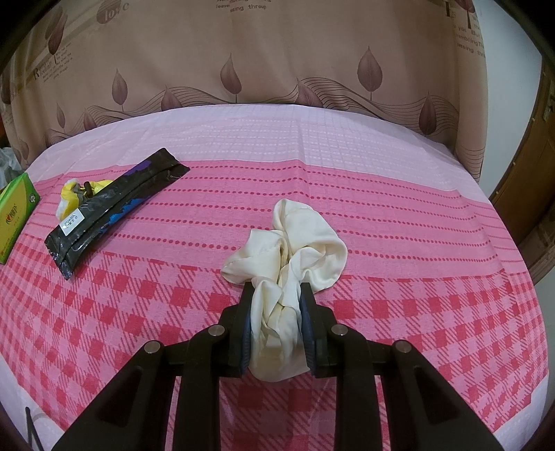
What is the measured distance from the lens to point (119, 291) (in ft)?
0.385

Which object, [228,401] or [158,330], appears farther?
[158,330]

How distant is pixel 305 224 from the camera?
0.128 metres

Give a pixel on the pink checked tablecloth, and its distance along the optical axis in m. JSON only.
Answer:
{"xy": [416, 312], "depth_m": 0.119}

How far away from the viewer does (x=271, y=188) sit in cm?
19.2

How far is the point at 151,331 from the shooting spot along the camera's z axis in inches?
4.09

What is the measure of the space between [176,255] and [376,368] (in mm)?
140

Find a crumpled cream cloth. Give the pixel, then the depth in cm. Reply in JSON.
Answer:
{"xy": [298, 239], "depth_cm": 12.3}

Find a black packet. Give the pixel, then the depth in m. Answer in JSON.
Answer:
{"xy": [114, 205], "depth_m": 0.145}

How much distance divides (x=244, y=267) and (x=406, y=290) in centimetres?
11.5

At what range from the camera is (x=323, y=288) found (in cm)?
12.5

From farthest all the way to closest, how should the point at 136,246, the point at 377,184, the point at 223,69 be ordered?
the point at 223,69, the point at 377,184, the point at 136,246

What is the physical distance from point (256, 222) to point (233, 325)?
95mm

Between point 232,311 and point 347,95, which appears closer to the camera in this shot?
point 232,311

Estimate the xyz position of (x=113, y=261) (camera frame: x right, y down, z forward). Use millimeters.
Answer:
(-130, 22, 132)

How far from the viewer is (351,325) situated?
0.378ft

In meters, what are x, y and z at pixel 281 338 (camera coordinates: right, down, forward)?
(0.002, 0.047, 0.089)

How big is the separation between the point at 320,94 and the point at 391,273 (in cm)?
35.1

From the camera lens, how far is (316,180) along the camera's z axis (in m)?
0.203

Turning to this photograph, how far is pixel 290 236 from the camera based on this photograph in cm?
12.4
